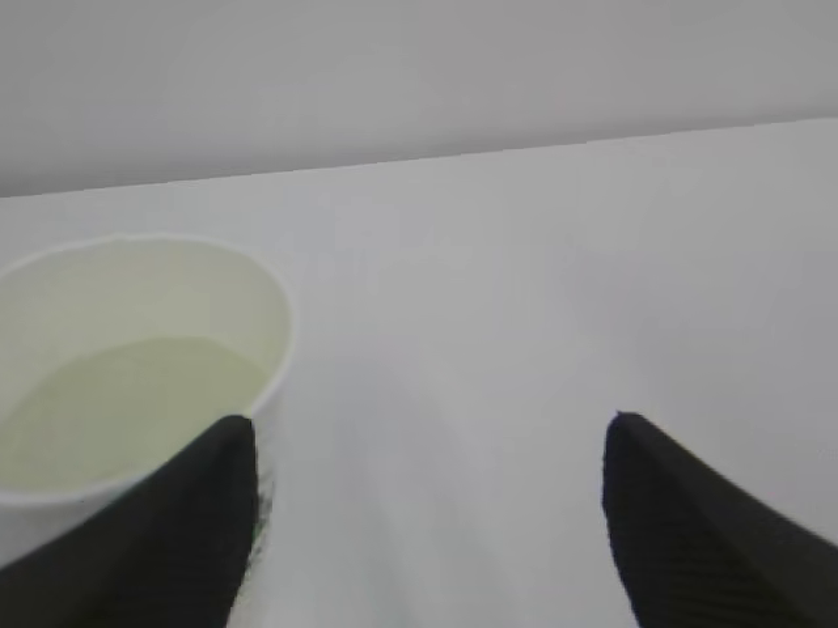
Query: fingertips to the cup seen at x=125, y=374, forward component along the approach axis only? Report lengths in centimetres. Round it. Tell me briefly.
Result: 7 centimetres in the pointing direction.
Query: Which direction and how far sideways to align the fingertips with the cup seen at x=125, y=374? Report lengths in centimetres. Round it. Tell me briefly.
Result: Approximately 9 centimetres to the left.
